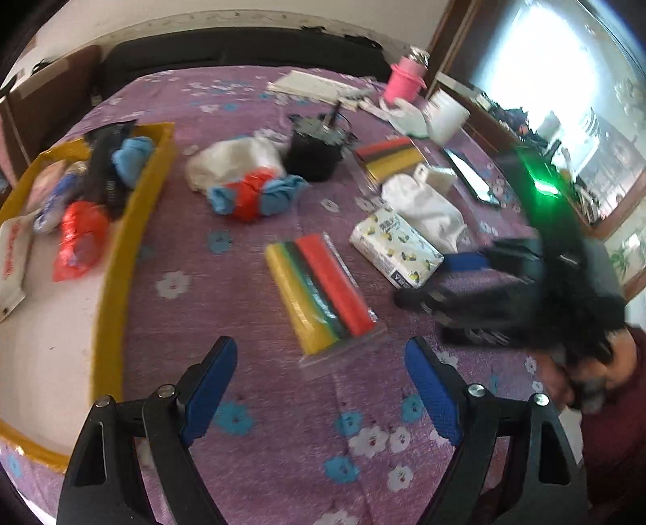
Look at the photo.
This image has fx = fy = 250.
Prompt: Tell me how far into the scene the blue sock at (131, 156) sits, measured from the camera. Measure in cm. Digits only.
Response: 16

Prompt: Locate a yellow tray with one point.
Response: (133, 226)

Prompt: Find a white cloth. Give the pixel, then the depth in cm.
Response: (424, 206), 24 centimetres

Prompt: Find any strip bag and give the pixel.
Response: (319, 295)

